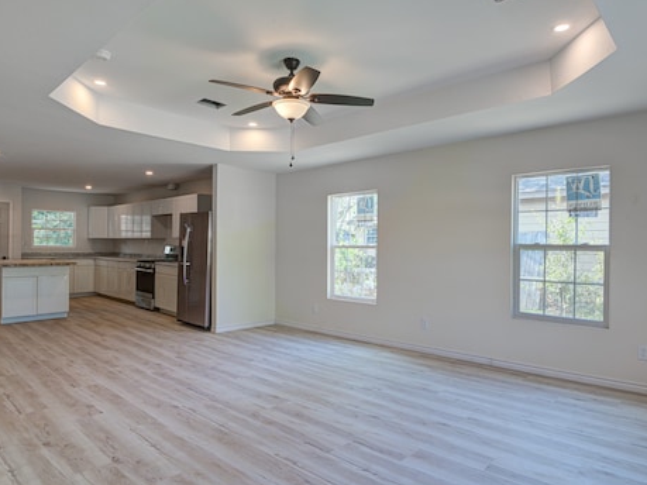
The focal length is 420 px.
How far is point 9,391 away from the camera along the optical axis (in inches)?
149

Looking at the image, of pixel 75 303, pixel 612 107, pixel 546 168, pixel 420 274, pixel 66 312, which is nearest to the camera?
pixel 612 107

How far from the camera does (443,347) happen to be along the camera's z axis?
480cm

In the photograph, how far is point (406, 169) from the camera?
17.0ft

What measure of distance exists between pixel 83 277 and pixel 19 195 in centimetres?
213

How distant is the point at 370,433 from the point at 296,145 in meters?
3.45

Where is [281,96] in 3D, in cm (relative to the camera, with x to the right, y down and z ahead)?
(-31, -110, 321)

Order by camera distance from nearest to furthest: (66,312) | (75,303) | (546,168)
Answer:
(546,168), (66,312), (75,303)

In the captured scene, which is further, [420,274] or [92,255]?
[92,255]

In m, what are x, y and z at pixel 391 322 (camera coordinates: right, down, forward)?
(0.86, 1.01, 5.33)

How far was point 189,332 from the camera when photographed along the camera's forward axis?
20.5 ft

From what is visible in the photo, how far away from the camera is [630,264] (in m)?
3.59

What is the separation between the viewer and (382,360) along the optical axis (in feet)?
15.4

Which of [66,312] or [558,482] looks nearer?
[558,482]

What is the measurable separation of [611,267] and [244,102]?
3805 millimetres

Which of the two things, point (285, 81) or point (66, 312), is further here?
point (66, 312)

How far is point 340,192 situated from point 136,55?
3211mm

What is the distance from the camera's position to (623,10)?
2062 millimetres

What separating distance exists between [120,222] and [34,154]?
3.64 m

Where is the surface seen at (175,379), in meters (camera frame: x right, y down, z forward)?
(-1.38, 1.29, 4.08)

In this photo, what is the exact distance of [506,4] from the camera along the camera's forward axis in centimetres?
249

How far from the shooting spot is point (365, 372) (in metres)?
4.23

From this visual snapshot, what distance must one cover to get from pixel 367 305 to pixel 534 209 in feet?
7.85
